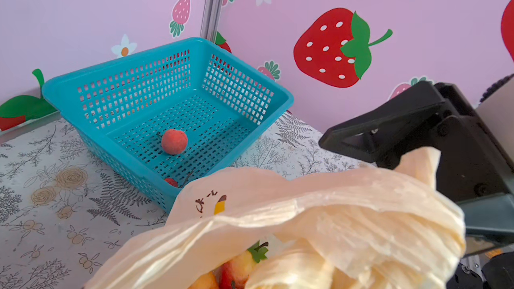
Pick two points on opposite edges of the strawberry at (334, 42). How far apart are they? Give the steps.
Real size ≈ 16.5 cm
Edges: (311, 26), (369, 66)
Apparent size = √((369 - 311)² + (66 - 26)²) = 70 px
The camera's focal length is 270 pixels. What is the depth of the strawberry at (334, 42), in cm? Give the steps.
Depth = focal length × real size / apparent size = 270 × 16.5 / 70 = 63.6 cm
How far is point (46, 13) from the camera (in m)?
0.408
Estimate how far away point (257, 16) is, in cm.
69.6
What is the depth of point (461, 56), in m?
0.535
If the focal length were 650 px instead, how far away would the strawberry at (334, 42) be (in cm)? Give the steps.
Depth = focal length × real size / apparent size = 650 × 16.5 / 70 = 153.2 cm
